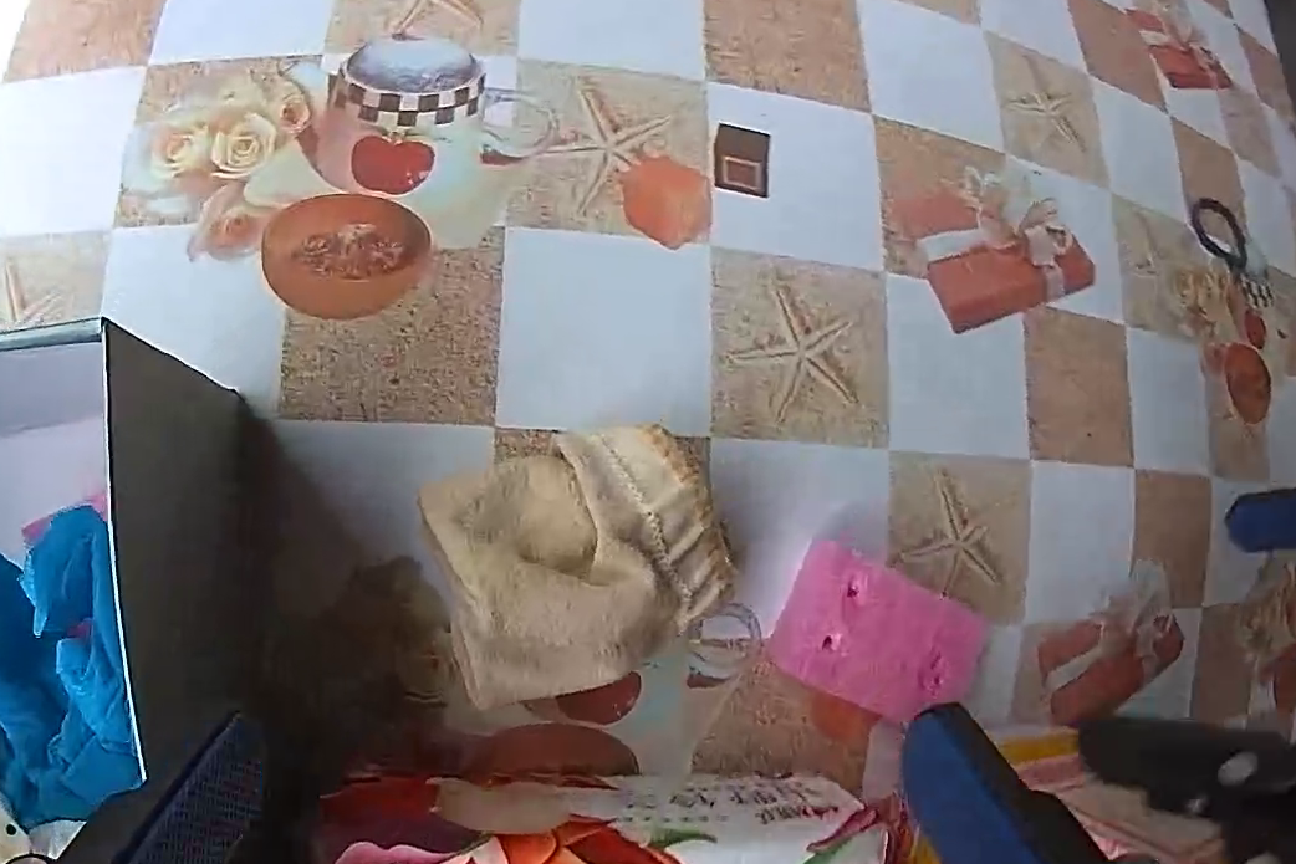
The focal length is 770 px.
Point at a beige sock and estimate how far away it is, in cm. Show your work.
Location: (576, 557)
Endpoints: (545, 455), (615, 678)
Apparent span = sqrt((615 - 545)^2 + (678 - 455)^2) = 234 px
Real span ≈ 5.9 cm
Depth = focal length * real span / apparent span = 770 * 5.9 / 234 = 19.4 cm
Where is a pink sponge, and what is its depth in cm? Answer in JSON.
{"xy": [860, 630], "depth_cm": 21.8}
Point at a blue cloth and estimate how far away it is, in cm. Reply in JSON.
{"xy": [10, 658], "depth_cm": 14.9}
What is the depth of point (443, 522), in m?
0.186
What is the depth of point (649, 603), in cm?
17.7
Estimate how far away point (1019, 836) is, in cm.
7.3
